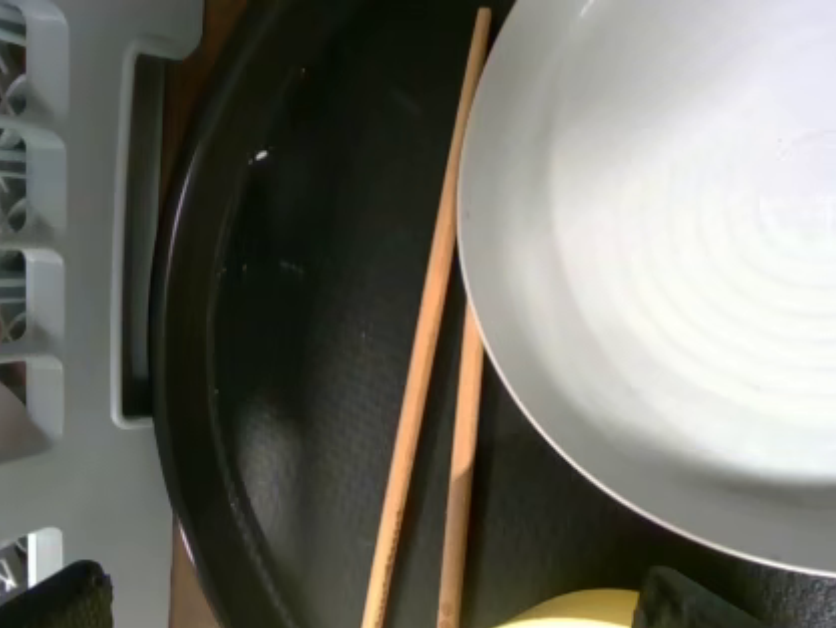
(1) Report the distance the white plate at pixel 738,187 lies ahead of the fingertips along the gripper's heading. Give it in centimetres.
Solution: Approximately 10.6cm
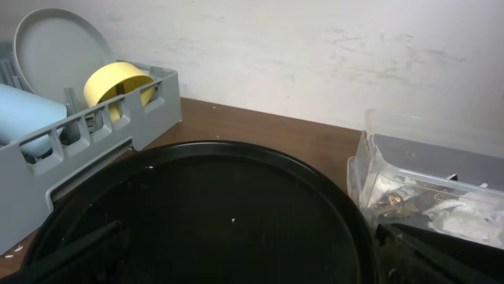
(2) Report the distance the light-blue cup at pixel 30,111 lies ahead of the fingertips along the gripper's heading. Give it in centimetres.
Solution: Approximately 21.9cm
